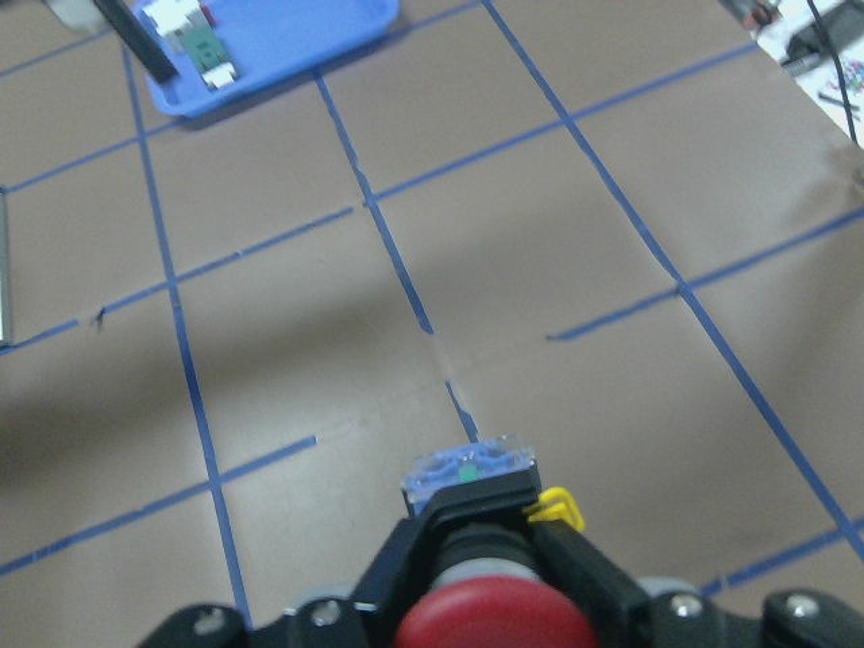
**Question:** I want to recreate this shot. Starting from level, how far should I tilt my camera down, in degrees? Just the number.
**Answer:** 62

